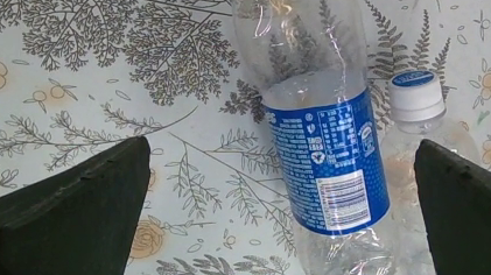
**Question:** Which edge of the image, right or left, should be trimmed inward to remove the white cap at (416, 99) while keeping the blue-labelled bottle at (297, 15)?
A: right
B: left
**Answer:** A

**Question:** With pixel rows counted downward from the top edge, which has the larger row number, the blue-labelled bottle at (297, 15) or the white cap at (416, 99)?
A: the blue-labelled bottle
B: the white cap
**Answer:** B

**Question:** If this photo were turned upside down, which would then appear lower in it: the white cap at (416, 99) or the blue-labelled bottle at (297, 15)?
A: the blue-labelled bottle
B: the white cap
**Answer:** A

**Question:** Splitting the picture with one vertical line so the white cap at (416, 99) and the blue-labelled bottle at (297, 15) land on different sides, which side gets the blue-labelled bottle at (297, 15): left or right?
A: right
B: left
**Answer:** B

